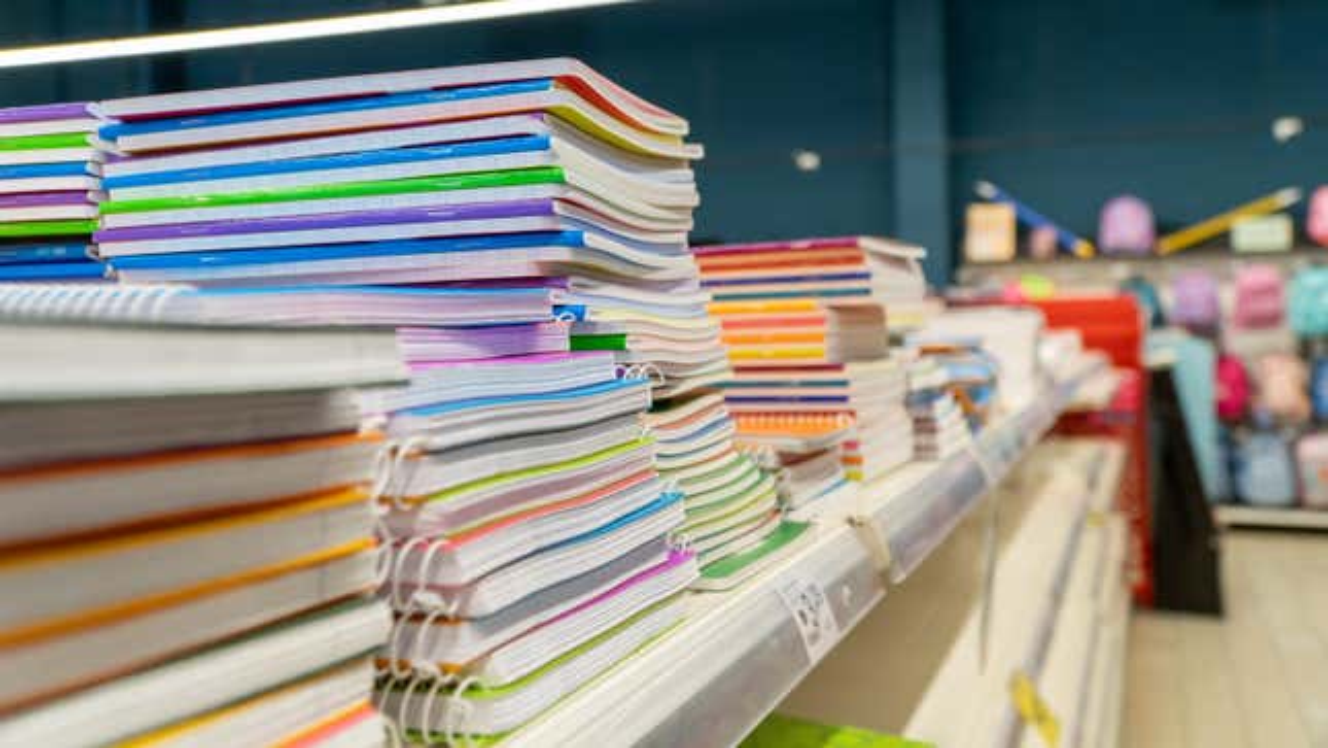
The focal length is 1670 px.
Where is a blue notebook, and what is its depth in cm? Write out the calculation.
Pixel: (326, 108)
Edges: (99, 132), (552, 83)
Size in the image = √((552 − 99)² + (132 − 83)²) = 456 px
Actual size ≈ 21.3 cm
Distance from the camera = focal length × actual size / size in the image = 1670 × 21.3 / 456 = 78.0 cm
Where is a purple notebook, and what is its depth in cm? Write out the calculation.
Pixel: (336, 221)
Edges: (93, 238), (554, 209)
Size in the image = √((554 − 93)² + (238 − 209)²) = 462 px
Actual size ≈ 19.8 cm
Distance from the camera = focal length × actual size / size in the image = 1670 × 19.8 / 462 = 71.6 cm
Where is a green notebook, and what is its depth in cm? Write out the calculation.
Pixel: (344, 188)
Edges: (101, 209), (558, 172)
Size in the image = √((558 − 101)² + (209 − 172)²) = 458 px
Actual size ≈ 19.8 cm
Distance from the camera = focal length × actual size / size in the image = 1670 × 19.8 / 458 = 72.2 cm
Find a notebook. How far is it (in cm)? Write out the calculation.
Pixel: (558, 627)
Edges: (398, 658), (694, 575)
Size in the image = √((694 − 398)² + (658 − 575)²) = 307 px
Actual size ≈ 12.6 cm
Distance from the camera = focal length × actual size / size in the image = 1670 × 12.6 / 307 = 68.5 cm
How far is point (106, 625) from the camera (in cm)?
50.8
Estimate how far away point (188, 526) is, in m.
0.532
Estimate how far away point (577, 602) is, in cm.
69.1
